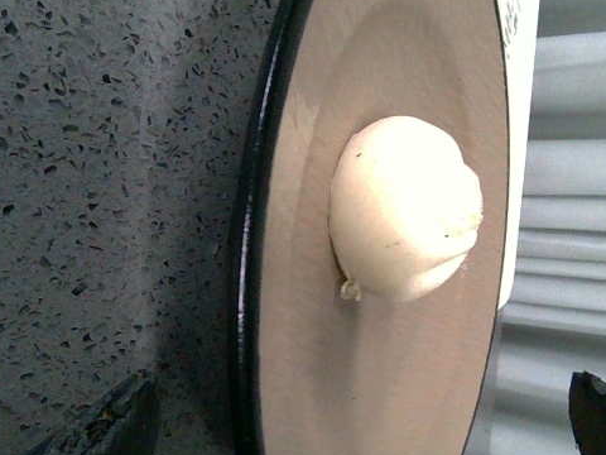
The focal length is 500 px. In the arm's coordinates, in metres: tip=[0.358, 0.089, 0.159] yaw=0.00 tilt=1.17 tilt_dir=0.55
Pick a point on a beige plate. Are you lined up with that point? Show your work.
Beige plate: pixel (359, 391)
Spot straight below the gripper: (146, 359)
Error right in the picture ≈ 0.081 m
Error up in the picture ≈ -0.023 m
Picture right, in the arm's axes = (cos(yaw), sin(yaw)) = (cos(0.00), sin(0.00)) = (1.000, 0.000)
Picture up, in the arm's axes = (-sin(yaw), cos(yaw)) = (0.000, 1.000)
Move = error right × picture right + error up × picture up = 0.081 × (1.000, 0.000) + (-0.023) × (0.000, 1.000) = (0.081, -0.023) m
Goal = tip + move = (0.358, 0.089) + (0.081, -0.023) = (0.439, 0.066) m
Distance to move = √(0.081² + (-0.023)²) = 0.084 m
Lined up (within 0.02 m)? 0.084 ≥ 0.02, so no
